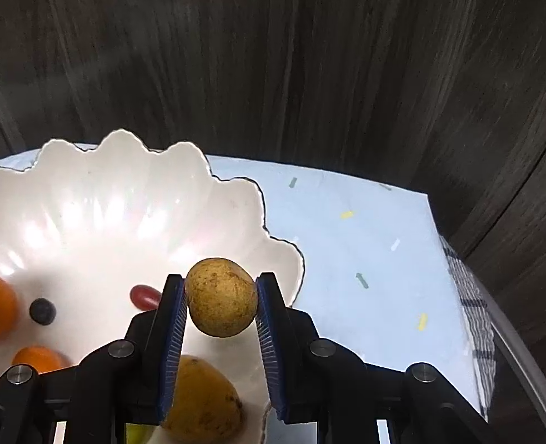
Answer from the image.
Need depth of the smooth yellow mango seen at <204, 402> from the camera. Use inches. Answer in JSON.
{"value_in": 6.2}
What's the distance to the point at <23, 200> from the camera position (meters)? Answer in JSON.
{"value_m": 0.228}
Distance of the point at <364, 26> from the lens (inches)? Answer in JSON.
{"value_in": 13.5}
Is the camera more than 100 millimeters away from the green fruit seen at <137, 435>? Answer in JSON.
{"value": true}
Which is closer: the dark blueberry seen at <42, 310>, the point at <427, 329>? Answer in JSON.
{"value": "dark blueberry seen at <42, 310>"}
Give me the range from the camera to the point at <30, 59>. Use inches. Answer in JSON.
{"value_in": 11.1}
